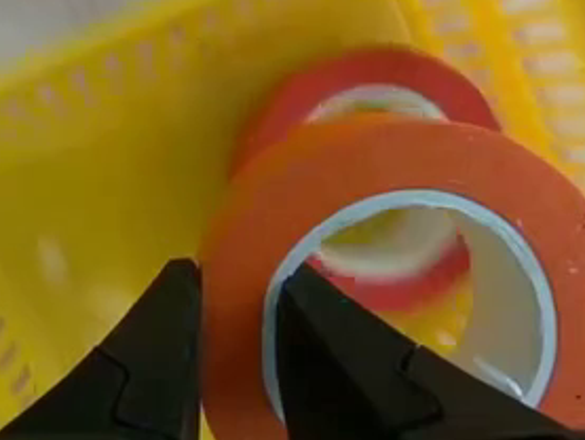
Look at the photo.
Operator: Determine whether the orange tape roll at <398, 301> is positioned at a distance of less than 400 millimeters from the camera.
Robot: Yes.
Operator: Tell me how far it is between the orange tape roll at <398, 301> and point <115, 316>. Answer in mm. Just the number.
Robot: 70
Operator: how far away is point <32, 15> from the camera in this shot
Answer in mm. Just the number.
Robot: 161
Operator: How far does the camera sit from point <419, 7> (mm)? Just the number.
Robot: 172
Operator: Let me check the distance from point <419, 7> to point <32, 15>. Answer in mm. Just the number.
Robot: 95
